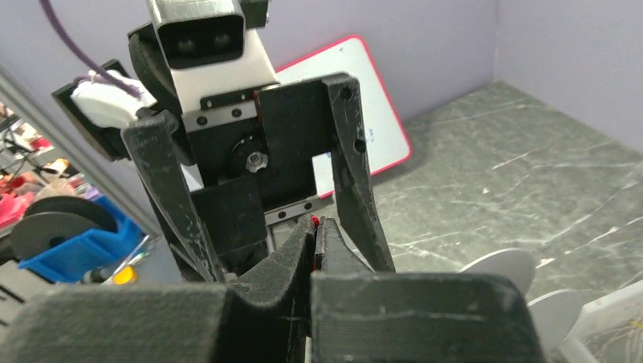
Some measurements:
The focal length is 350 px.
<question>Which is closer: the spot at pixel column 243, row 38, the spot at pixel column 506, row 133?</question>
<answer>spot at pixel column 243, row 38</answer>
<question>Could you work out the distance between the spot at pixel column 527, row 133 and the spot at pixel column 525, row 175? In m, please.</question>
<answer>0.135</answer>
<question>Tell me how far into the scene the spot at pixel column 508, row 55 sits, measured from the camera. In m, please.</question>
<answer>0.862</answer>
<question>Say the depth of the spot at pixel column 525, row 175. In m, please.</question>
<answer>0.666</answer>
